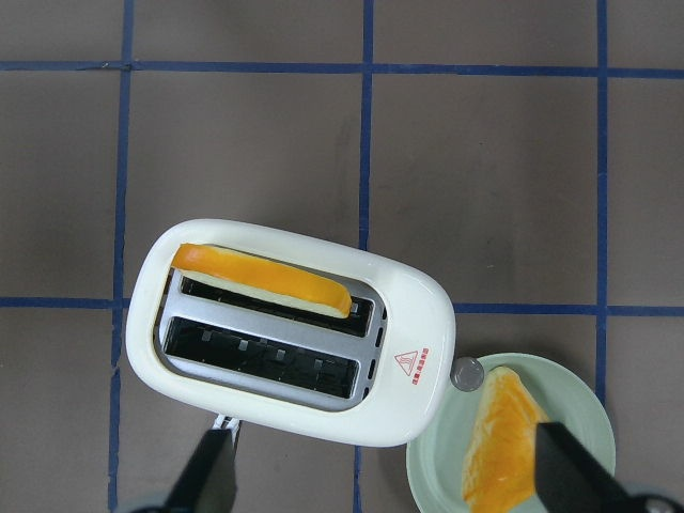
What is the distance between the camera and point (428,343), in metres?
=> Roughly 0.330 m
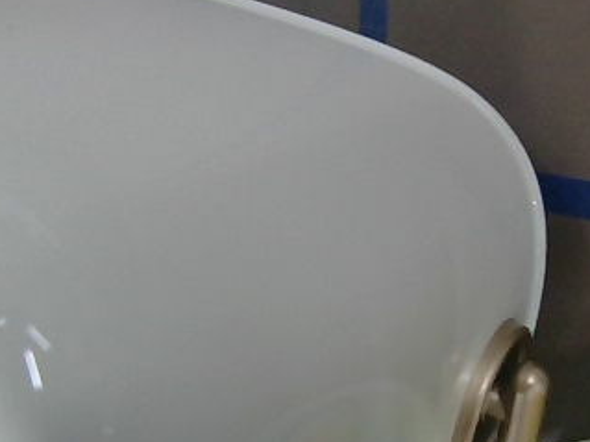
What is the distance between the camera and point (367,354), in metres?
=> Roughly 0.152 m
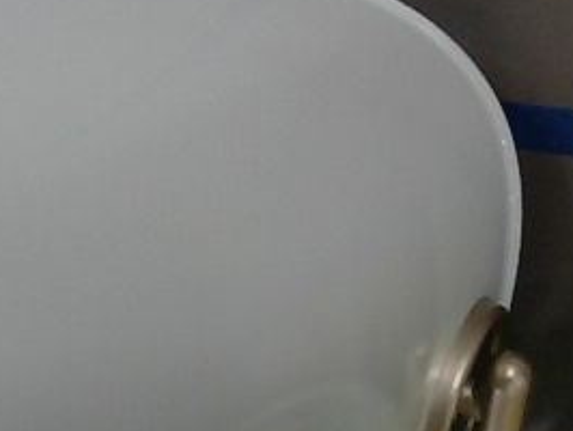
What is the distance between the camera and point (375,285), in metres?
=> Roughly 0.154 m
